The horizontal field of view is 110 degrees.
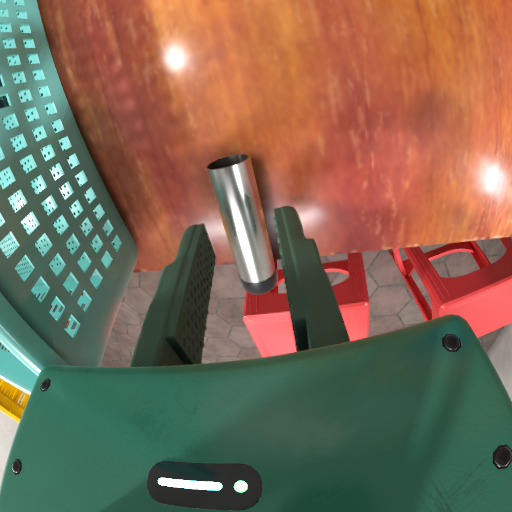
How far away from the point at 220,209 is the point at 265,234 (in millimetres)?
29

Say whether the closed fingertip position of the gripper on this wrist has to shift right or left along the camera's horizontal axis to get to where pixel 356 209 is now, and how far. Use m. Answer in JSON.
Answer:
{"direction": "right", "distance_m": 0.064}

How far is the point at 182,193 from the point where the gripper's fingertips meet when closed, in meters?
0.04

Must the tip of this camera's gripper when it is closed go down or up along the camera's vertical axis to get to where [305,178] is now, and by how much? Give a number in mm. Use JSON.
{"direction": "up", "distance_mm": 23}

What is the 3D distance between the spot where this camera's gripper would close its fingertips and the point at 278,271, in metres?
0.86

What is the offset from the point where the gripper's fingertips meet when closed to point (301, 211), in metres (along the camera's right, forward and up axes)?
(0.033, 0.005, 0.007)

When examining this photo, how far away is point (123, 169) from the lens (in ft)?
0.47

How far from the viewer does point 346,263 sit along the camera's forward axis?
92.2cm

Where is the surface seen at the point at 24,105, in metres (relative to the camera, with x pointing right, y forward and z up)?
(-0.117, 0.082, 0.076)

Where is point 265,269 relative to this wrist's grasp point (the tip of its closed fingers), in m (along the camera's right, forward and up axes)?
(0.012, 0.008, -0.026)

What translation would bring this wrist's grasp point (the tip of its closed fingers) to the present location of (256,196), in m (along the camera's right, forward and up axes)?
(0.007, -0.014, 0.011)

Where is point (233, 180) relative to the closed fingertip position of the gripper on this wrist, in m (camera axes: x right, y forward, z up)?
(-0.004, -0.025, 0.016)

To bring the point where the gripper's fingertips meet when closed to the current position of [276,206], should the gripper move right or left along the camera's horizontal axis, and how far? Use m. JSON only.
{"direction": "right", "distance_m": 0.019}

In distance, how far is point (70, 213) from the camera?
0.12 m

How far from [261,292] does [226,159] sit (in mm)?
80

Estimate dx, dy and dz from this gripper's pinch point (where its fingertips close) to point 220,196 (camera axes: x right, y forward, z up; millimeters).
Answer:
(-10, -19, 10)

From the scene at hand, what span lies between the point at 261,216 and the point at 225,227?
0.78 inches

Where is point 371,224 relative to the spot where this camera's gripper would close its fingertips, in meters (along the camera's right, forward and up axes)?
(0.076, 0.003, 0.000)

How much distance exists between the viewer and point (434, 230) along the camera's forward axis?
5.62 inches

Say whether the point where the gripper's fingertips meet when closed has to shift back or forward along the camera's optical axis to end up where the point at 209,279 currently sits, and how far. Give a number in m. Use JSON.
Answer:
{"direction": "back", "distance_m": 0.023}
